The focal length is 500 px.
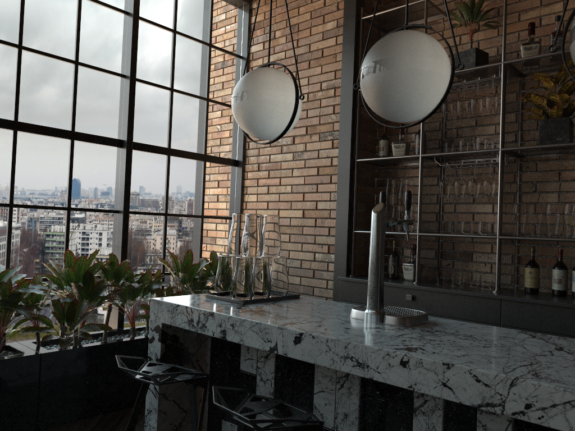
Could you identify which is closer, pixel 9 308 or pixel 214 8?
pixel 9 308

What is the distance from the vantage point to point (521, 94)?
350 centimetres

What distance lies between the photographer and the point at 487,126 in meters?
3.67

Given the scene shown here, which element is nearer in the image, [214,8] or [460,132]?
[460,132]

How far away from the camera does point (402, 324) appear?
6.18 ft

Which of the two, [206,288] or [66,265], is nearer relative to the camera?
[66,265]

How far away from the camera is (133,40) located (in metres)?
3.91

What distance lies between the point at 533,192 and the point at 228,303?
2.35m

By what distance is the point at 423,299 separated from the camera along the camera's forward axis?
11.2 feet

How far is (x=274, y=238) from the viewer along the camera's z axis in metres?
2.46

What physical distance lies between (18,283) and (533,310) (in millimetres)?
3154

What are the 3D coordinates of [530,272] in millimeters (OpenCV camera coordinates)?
(1561, 366, 3201)

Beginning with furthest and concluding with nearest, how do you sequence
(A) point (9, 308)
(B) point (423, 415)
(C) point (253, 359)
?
(A) point (9, 308)
(C) point (253, 359)
(B) point (423, 415)

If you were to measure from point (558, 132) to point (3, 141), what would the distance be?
11.7 feet

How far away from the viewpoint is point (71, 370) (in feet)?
10.1

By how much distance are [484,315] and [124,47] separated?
3307mm

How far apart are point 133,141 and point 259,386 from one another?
2563 millimetres

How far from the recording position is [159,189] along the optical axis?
4.20 meters

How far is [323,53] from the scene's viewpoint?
13.9ft

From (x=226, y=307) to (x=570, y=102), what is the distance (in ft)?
7.86

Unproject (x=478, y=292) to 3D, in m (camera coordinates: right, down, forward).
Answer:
(1.21, 0.49, 3.15)

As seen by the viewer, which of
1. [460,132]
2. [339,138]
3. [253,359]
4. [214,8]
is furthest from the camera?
[214,8]

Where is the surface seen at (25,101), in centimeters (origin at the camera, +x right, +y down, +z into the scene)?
(-179, -78, 340)
